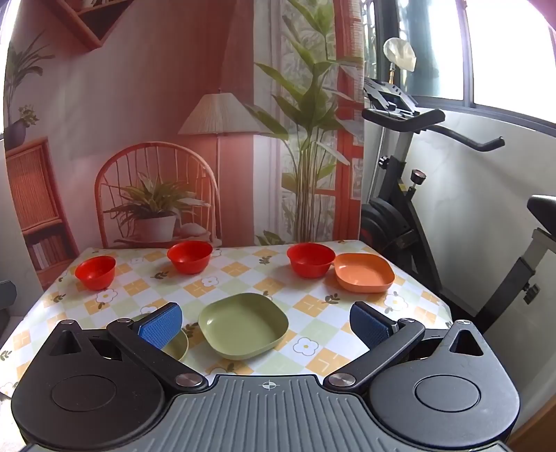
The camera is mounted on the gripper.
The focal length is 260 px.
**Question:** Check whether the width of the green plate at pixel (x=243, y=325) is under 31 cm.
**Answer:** yes

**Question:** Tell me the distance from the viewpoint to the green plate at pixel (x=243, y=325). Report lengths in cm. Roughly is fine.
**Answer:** 47 cm

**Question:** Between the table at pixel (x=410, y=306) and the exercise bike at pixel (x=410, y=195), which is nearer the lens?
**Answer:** the table

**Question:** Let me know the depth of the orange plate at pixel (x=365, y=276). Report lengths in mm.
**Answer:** 615 mm

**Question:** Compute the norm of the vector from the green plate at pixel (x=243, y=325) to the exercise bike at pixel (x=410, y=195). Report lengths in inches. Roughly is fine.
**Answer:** 28 in

